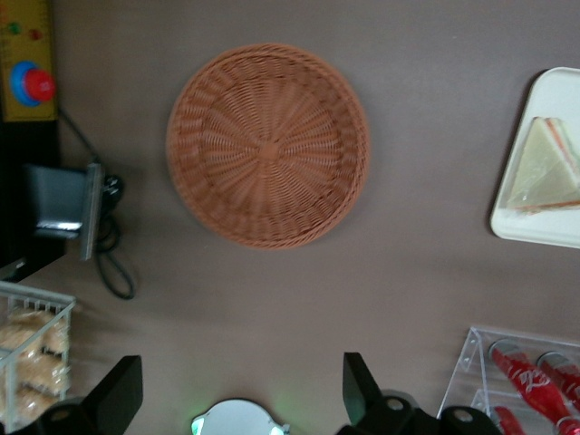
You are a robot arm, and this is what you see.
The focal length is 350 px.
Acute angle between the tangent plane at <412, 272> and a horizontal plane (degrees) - 0°
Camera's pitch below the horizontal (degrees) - 74°
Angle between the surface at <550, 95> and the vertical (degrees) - 89°
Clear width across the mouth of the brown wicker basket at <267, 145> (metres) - 0.274 m
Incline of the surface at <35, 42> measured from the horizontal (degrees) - 86°
